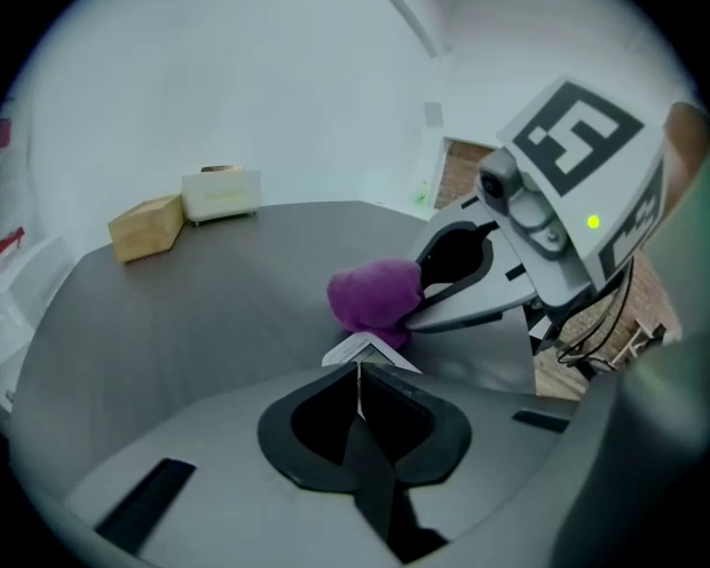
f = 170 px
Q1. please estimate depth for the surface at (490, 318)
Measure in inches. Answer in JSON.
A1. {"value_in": 3.7}

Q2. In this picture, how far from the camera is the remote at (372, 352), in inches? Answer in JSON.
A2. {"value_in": 5.1}

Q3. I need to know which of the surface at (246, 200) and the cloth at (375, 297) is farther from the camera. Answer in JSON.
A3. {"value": "surface at (246, 200)"}

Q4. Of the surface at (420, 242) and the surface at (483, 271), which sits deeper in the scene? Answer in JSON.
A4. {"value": "surface at (420, 242)"}

